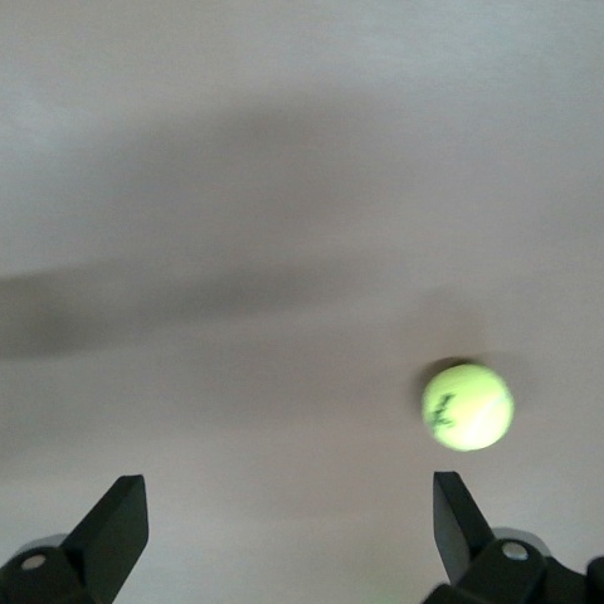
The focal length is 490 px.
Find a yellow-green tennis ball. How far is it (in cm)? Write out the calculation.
Location: (468, 405)
Opposite edges: (423, 407), (512, 407)
Span in the image = 512 − 423 = 89 px
Physical span ≈ 6.9 cm
Depth = focal length × physical span / span in the image = 490 × 6.9 / 89 = 38.0 cm
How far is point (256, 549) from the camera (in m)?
0.533
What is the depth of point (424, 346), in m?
0.414
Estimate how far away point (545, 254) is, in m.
0.373
